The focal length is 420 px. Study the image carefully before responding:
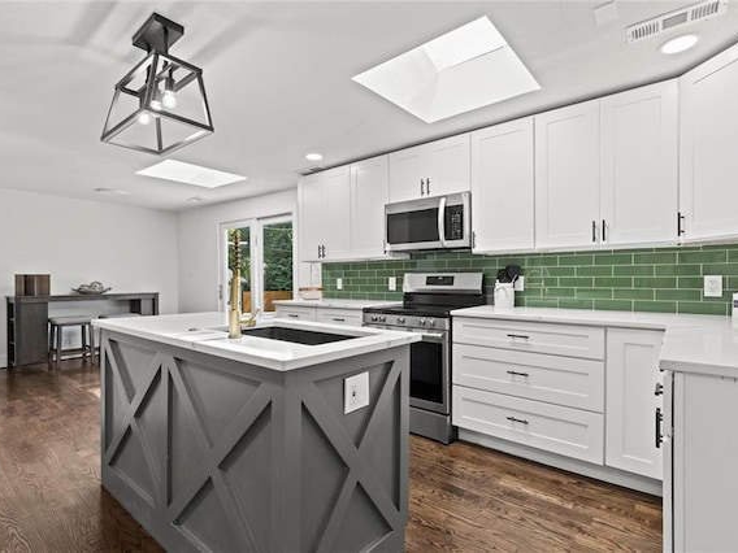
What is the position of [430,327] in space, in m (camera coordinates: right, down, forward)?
(0.46, 0.38, 3.05)

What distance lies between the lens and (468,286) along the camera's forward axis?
11.3 ft

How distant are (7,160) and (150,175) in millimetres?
1213

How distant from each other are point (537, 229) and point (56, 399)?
15.1 ft

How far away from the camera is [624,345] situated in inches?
88.6

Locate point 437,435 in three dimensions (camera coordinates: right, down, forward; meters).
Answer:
(0.49, 1.15, 2.98)

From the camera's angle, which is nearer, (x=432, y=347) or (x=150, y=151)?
(x=150, y=151)

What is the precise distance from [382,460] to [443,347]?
4.57 feet

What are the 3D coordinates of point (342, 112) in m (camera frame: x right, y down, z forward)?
(-0.18, -1.14, 2.90)

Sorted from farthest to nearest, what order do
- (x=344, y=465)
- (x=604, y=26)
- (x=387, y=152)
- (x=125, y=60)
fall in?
(x=387, y=152), (x=125, y=60), (x=604, y=26), (x=344, y=465)

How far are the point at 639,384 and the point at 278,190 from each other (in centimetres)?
447

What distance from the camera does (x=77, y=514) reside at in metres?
2.14

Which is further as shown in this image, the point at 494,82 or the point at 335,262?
the point at 335,262

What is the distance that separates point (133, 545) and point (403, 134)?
3.04m

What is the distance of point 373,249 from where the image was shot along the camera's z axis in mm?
3866

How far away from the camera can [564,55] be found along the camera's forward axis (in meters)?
2.13

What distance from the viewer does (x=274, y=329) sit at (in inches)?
88.9

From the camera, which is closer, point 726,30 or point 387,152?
point 726,30

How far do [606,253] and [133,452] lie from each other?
123 inches

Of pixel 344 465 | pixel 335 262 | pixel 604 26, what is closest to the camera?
pixel 344 465

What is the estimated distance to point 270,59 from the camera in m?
2.19

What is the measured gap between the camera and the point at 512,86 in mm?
2570

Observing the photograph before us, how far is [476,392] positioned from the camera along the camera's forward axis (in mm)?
2839
